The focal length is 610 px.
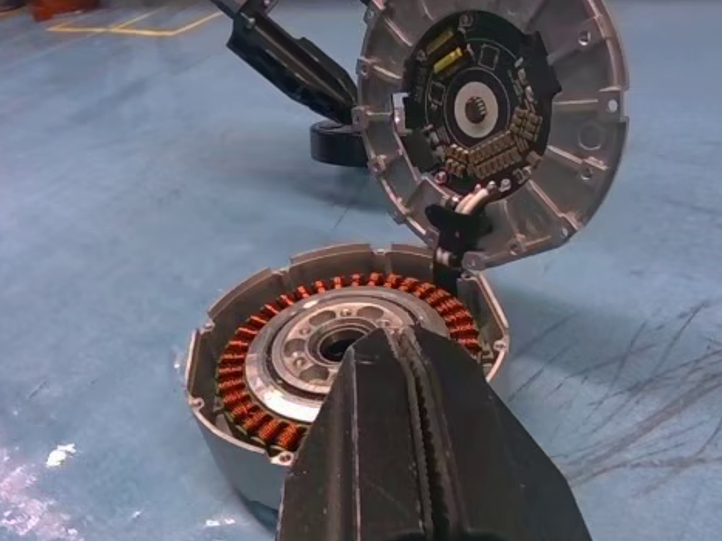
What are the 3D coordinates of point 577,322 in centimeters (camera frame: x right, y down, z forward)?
(7.8, 1.9, 22.5)

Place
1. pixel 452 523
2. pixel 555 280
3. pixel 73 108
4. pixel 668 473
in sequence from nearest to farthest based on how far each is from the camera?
pixel 452 523 → pixel 668 473 → pixel 555 280 → pixel 73 108

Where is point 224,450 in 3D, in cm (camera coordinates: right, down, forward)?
(-3.6, 4.8, 16.0)

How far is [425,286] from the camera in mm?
206

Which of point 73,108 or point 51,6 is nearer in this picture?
point 73,108

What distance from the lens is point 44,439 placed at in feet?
0.71

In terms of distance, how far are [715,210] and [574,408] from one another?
130 mm

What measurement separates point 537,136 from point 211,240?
0.625ft

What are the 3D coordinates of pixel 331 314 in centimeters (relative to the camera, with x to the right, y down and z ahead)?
(-1.0, 1.5, 20.4)

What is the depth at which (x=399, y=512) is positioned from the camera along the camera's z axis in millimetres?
61

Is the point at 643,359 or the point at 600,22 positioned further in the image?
the point at 643,359

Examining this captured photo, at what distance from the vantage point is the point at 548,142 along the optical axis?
0.17m

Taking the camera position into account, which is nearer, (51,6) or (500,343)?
(500,343)

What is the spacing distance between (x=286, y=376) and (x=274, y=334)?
0.073 ft

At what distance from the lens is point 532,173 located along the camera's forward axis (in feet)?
0.58

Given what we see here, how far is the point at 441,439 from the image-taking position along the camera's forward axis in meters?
0.07

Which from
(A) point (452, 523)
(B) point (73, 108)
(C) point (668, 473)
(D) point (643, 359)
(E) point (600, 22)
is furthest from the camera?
(B) point (73, 108)

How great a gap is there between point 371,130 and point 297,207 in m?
0.12

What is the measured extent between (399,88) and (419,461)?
158 mm

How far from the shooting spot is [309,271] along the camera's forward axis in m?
0.22

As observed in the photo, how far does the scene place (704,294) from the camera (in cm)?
22.6

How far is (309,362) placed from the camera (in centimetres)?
18.3

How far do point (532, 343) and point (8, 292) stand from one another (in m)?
0.26
